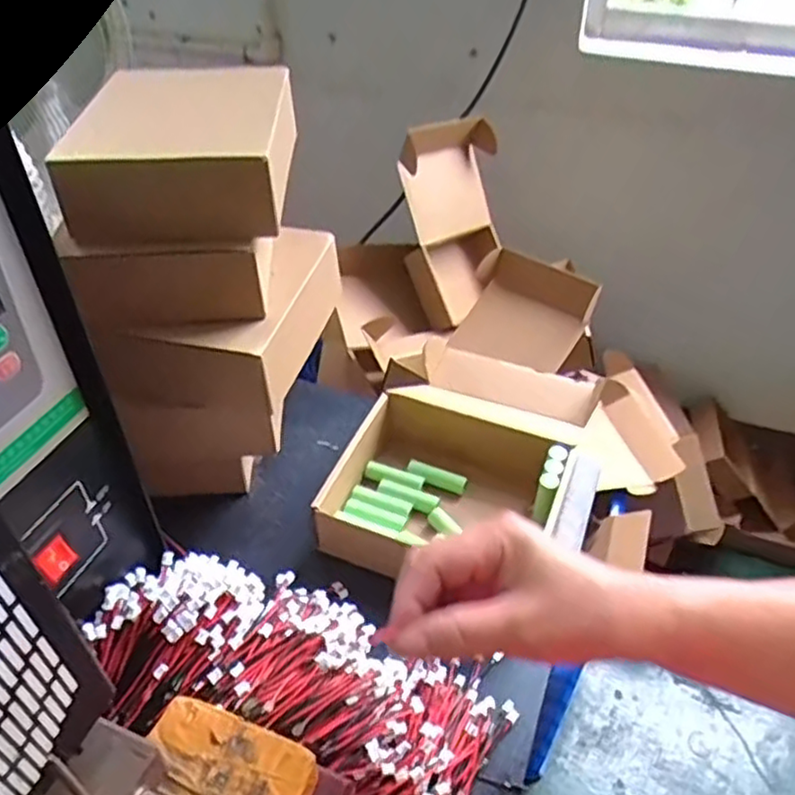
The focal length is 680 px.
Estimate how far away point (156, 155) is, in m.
0.438
